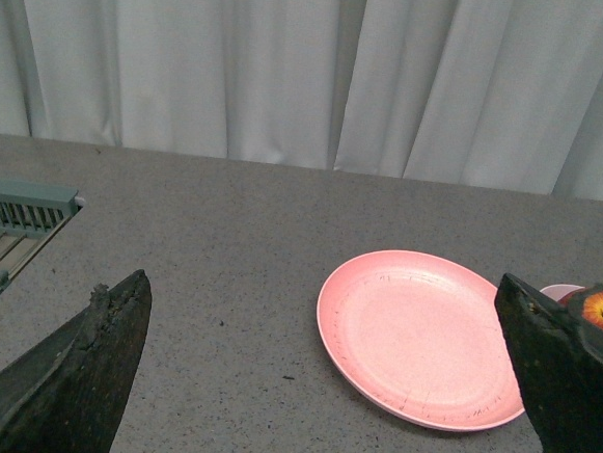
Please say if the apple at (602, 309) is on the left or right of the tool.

Right.

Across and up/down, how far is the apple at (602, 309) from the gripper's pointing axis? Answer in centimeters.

Right 30.8 centimeters and down 22.1 centimeters.

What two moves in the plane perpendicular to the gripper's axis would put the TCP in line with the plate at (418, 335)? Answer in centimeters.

Right 13.8 centimeters and down 27.2 centimeters.

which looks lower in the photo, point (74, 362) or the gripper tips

Point (74, 362).

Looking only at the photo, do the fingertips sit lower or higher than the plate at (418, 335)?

Higher.

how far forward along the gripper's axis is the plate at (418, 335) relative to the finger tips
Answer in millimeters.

About 238 millimeters.

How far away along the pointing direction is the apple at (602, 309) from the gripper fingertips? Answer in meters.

About 0.223 meters.

